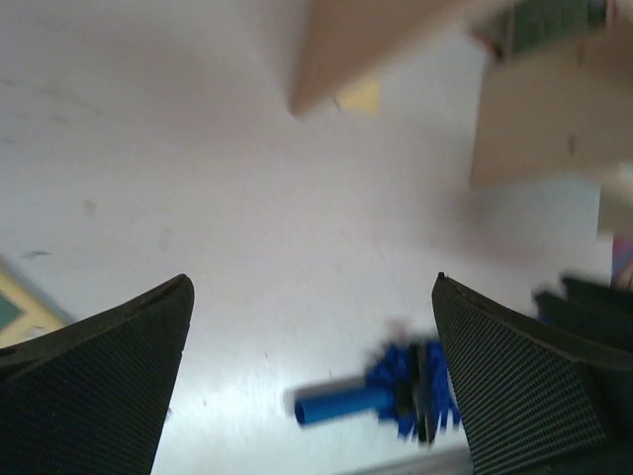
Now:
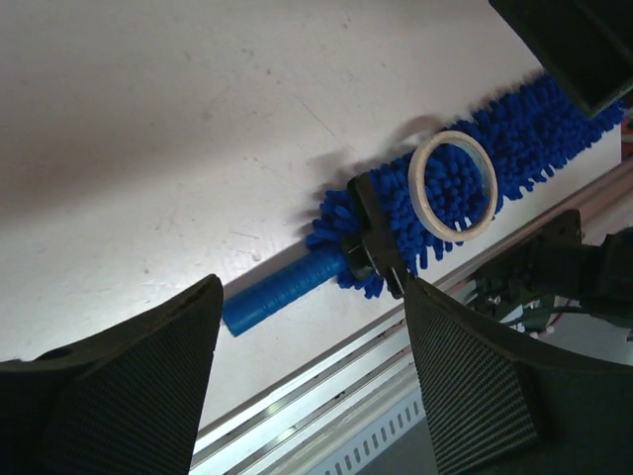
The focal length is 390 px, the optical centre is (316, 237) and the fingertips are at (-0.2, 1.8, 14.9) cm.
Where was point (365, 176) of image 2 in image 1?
[421, 343]
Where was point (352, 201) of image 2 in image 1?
[410, 357]
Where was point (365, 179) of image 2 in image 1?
[421, 345]
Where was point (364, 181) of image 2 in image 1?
[421, 346]
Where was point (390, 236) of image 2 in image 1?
[430, 392]
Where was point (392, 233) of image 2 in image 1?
[431, 392]
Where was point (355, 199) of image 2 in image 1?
[413, 356]
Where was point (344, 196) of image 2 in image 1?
[405, 352]
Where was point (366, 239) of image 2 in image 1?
[415, 388]
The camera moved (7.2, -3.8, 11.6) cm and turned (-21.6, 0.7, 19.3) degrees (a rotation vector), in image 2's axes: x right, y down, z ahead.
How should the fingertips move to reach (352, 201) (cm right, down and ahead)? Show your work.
Same point in image 1: (410, 357)
Lens distortion: small
Corrected for the turn = (410, 357) rotated by (21.6, -0.7, -19.3) degrees = (412, 173)
Parallax in x = 412 - 352 = 60 px
Pixels from centre = 412 - 316 = 96 px
Depth = (focal length * move right - pixels from centre * move ahead) / parallax = (390 * 7.2 - 96 * 11.6) / 60 = (2808 - 1113.6) / 60 = 1694.4 / 60 = 28.2 cm
Right of the camera = (x - centre x) * depth / focal length = (352 - 316) * 28.2 / 390 = 2.6 cm
Down from the camera = (y - centre y) * depth / focal length = (201 - 237) * 28.2 / 390 = -2.6 cm
Offset = (right, down, depth) - fingertips = (2.6, -2.6, 28.2) - (-0.2, 1.8, 14.9) = (2.8, -4.4, 13.3) cm
Is that point where the fingertips would close? no
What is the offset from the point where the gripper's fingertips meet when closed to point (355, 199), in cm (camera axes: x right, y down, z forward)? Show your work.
Same point in image 1: (413, 356)
Lens distortion: small
Corrected for the turn = (413, 356) rotated by (21.6, -0.7, -19.3) degrees = (414, 171)
Parallax in x = 414 - 355 = 59 px
Pixels from centre = 414 - 316 = 98 px
Depth = (focal length * move right - pixels from centre * move ahead) / parallax = (390 * 7.2 - 98 * 11.6) / 59 = (2808 - 1136.8) / 59 = 1671.2 / 59 = 28.3 cm
Right of the camera = (x - centre x) * depth / focal length = (355 - 316) * 28.3 / 390 = 2.8 cm
Down from the camera = (y - centre y) * depth / focal length = (199 - 237) * 28.3 / 390 = -2.8 cm
Offset = (right, down, depth) - fingertips = (2.8, -2.8, 28.3) - (-0.2, 1.8, 14.9) = (3.0, -4.6, 13.4) cm
Is that point where the fingertips would close? no
